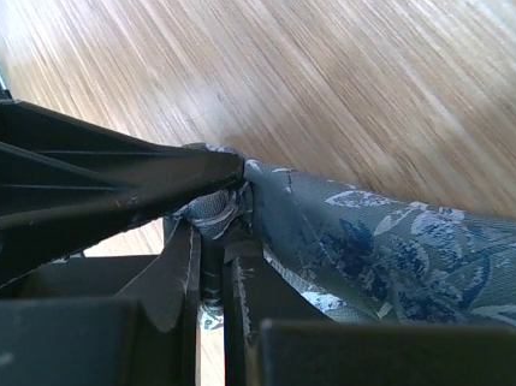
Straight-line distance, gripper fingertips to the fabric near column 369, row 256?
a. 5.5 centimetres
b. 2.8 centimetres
a

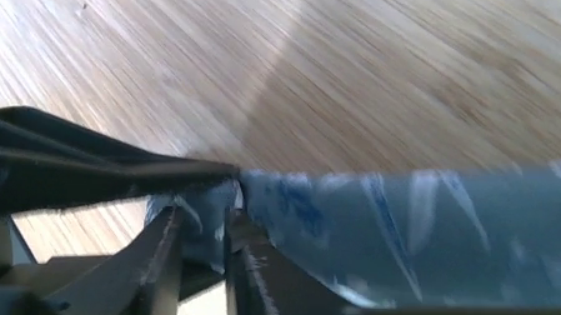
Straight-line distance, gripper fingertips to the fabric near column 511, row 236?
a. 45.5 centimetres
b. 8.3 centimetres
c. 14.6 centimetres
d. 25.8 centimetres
b

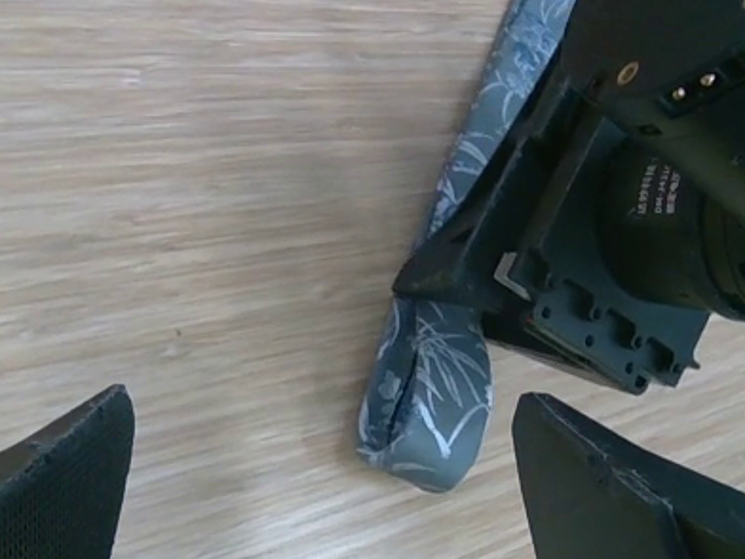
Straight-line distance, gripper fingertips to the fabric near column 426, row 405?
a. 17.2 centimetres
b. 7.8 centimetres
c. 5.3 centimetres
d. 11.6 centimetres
d

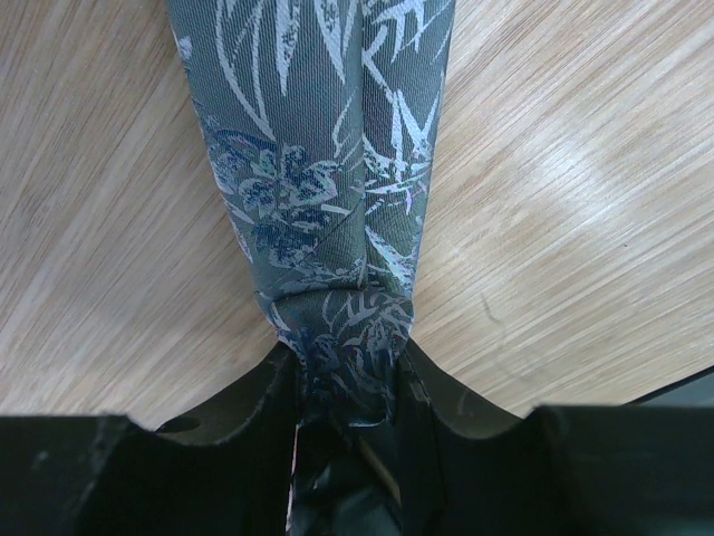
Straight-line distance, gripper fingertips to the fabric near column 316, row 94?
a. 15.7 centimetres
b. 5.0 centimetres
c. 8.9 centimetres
c

